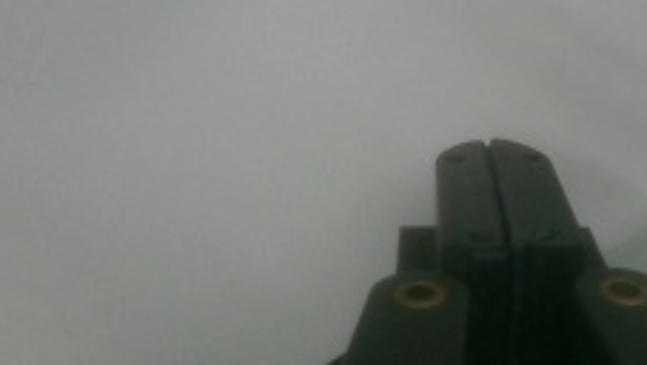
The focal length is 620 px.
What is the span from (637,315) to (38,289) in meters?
0.126

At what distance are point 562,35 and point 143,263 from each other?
10.9 centimetres

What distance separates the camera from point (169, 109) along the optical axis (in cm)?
15.5

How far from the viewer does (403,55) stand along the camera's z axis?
0.484 feet

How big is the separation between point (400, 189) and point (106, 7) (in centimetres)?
9.0

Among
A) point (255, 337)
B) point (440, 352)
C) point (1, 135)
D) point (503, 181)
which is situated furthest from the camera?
point (1, 135)

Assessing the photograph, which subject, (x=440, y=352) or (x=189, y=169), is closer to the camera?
(x=440, y=352)

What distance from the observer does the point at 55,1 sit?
17.1cm

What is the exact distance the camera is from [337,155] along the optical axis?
0.471ft

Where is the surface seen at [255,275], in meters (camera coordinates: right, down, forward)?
(-0.014, 0.020, 0.139)

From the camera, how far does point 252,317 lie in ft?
0.448

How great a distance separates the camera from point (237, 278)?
0.140 m

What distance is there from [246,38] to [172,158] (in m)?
0.034

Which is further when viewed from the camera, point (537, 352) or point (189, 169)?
point (189, 169)

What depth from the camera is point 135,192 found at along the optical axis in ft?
0.493

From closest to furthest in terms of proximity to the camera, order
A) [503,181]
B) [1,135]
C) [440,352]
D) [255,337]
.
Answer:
[440,352] < [503,181] < [255,337] < [1,135]

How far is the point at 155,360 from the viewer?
138mm

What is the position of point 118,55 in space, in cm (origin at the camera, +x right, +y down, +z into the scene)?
(-5.0, -3.2, 16.2)

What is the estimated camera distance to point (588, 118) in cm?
13.2

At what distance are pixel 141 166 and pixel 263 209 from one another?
0.031 meters

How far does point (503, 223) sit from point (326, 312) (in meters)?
0.059

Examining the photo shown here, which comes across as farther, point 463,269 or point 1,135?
point 1,135

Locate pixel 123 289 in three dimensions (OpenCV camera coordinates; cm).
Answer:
(-4.2, 2.3, 14.4)
